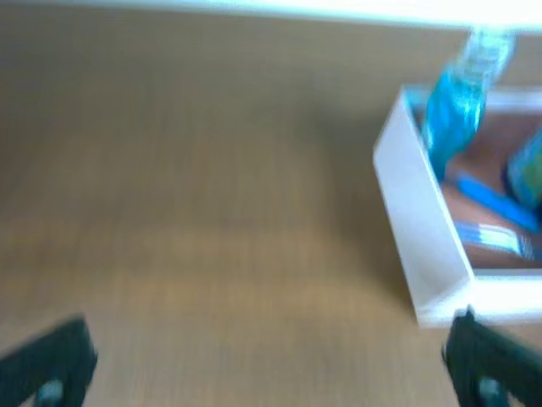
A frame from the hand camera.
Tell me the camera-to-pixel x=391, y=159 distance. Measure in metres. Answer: 0.368 meters
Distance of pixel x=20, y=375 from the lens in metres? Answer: 0.068 meters
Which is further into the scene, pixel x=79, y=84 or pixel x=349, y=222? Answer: pixel x=79, y=84
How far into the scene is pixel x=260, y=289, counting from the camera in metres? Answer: 0.324 meters
